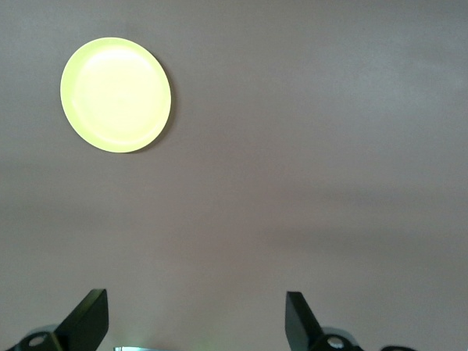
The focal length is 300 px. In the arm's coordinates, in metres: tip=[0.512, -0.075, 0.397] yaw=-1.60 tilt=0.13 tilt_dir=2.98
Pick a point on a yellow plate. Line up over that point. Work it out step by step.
Yellow plate: at (114, 85)
Spot straight below the gripper: (215, 169)
Gap right in the image ≈ -0.167 m
Gap up in the image ≈ 0.147 m
Image right, in the arm's axes = (cos(yaw), sin(yaw)) = (cos(-1.60), sin(-1.60)) = (-0.029, -1.000)
Image up, in the arm's axes = (-sin(yaw), cos(yaw)) = (1.000, -0.029)
Move = gap right × image right + gap up × image up = -0.167 × (-0.029, -1.000) + 0.147 × (1.000, -0.029) = (0.152, 0.163) m
New position = tip + move = (0.512, -0.075) + (0.152, 0.163) = (0.664, 0.088) m
Distance to move = √(0.152² + 0.163²) = 0.223 m
Lined up before moving (within 0.02 m)? 0.223 ≥ 0.02, so no
